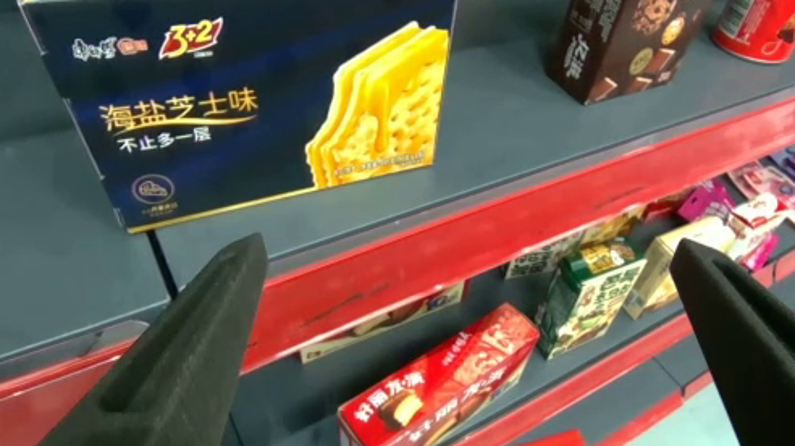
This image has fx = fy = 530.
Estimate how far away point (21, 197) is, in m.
0.252
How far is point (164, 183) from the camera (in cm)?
23.1
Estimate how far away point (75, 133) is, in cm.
28.5
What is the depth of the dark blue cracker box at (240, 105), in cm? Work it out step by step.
Actual size ≈ 15.7 cm
Edges: (68, 105), (440, 105)
Apparent size = 440 − 68 = 372 px
Distance = focal length × actual size ÷ apparent size = 530 × 15.7 ÷ 372 = 22.4 cm
